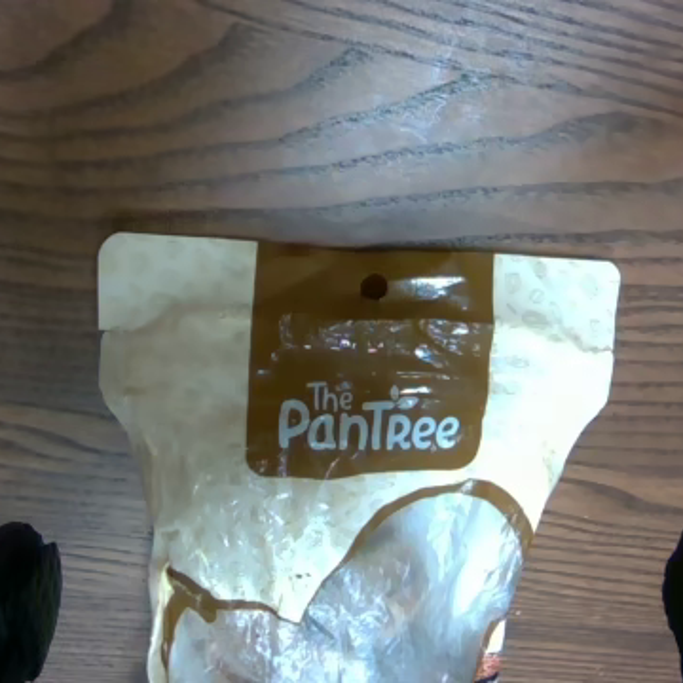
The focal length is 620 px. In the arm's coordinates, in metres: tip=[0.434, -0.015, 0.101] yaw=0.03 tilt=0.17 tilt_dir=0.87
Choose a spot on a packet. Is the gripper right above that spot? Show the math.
Packet: pixel (353, 391)
Where the gripper would land: (305, 371)
Error right in the image ≈ 0.013 m
Error up in the image ≈ -0.005 m
Image right, in the arm's axes = (cos(yaw), sin(yaw)) = (cos(0.03), sin(0.03)) = (1.000, 0.030)
Image up, in the arm's axes = (-sin(yaw), cos(yaw)) = (-0.030, 1.000)
Move = error right * image right + error up * image up = 0.013 * (1.000, 0.030) + (-0.005) * (-0.030, 1.000) = (0.013, -0.005) m
Target = tip + move = (0.434, -0.015) + (0.013, -0.005) = (0.447, -0.020) m
Distance to move = sqrt(0.013^2 + (-0.005)^2) = 0.014 m
Lined up (within 0.02 m)? 0.014 < 0.02, so yes
